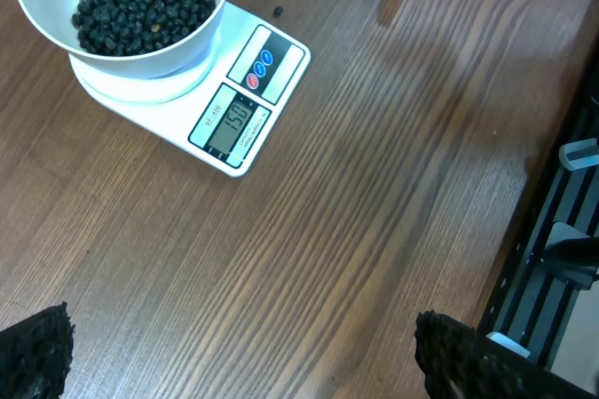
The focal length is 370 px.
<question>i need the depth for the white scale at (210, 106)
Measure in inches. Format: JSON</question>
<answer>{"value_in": 13.7}</answer>
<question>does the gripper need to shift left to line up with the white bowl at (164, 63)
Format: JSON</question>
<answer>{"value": true}</answer>
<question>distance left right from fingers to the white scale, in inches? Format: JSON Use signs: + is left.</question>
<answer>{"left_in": 1.6}</answer>
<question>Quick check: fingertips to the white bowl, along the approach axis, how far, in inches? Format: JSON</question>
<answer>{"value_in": 9.2}</answer>
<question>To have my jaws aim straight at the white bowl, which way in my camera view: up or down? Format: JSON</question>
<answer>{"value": "up"}</answer>
